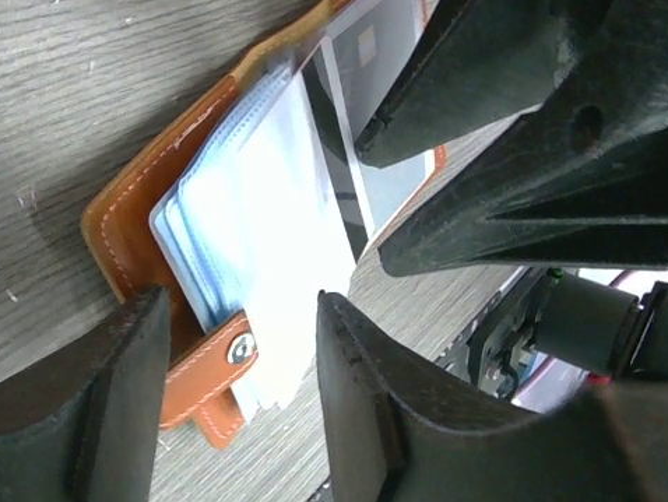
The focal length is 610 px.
### Which way is the card holder at column 120, row 241, left or right of the gripper jaws?
left

### How far is the card holder at column 120, row 241 in front of your fingers, counting only the gripper's forward direction?
about 7 millimeters

